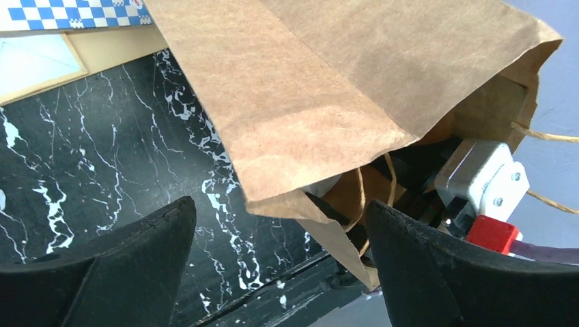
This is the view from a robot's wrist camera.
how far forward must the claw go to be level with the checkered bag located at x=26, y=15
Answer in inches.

9.0 in

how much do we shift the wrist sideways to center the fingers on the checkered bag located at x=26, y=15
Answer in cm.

left 26.1 cm

